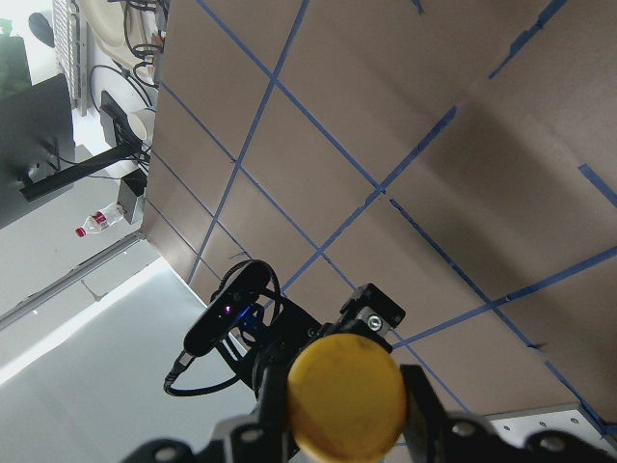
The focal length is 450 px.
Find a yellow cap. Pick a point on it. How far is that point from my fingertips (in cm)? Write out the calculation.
Where the fingertips would meet: at (343, 393), depth ≈ 16.0 cm
Yellow cap: at (345, 388), depth ≈ 13.0 cm
Ahead = object depth - fingertip depth = 13.0 - 16.0 = -3.0 cm
Right of the fingertips ≈ -0.2 cm
Down from the fingertips ≈ -1.2 cm
Straight-line distance = sqrt(ahead^2 + right^2 + down^2) = sqrt((-3.0)^2 + (-0.2)^2 + (-1.2)^2) = 3.2 cm
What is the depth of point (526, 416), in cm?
74.2
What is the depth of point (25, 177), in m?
1.180
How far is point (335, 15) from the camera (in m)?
0.568
